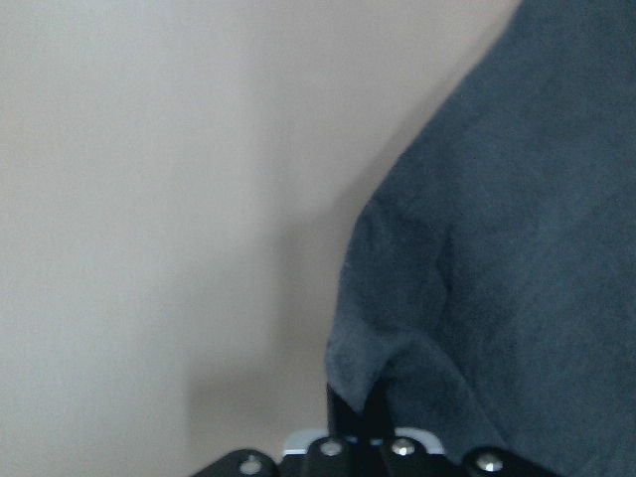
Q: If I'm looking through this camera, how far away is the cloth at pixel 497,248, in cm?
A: About 20 centimetres
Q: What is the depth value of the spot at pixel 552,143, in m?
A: About 0.20 metres
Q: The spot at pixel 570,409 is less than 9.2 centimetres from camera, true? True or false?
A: False
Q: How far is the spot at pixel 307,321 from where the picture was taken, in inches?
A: About 7 inches
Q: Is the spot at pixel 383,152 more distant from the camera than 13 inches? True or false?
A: False
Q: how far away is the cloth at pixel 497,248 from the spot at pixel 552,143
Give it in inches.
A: About 2 inches
